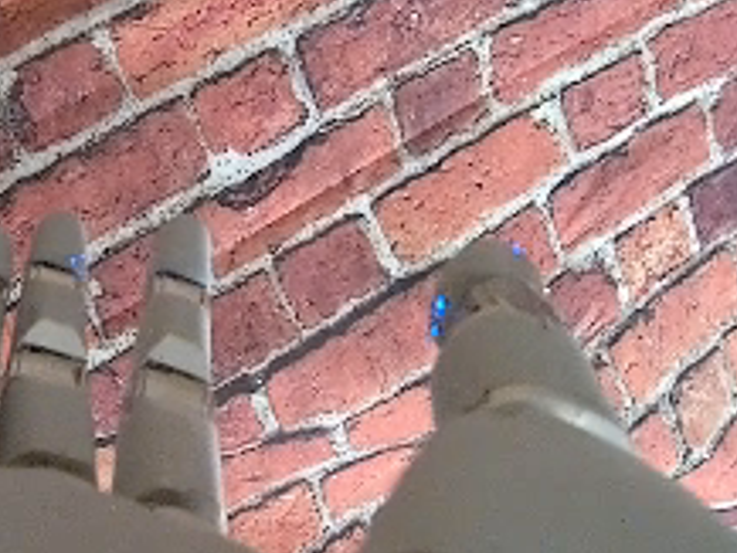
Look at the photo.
pixel (334, 106) / pixel (117, 18) distance (cm): 18.4
depth margin pixel (643, 418) over pixel (334, 106) (cm): 15.3
pixel (117, 161) z distance from camera (cm): 54.3
depth of pixel (487, 150) (cm): 70.2
depth of pixel (320, 8) (cm): 61.1
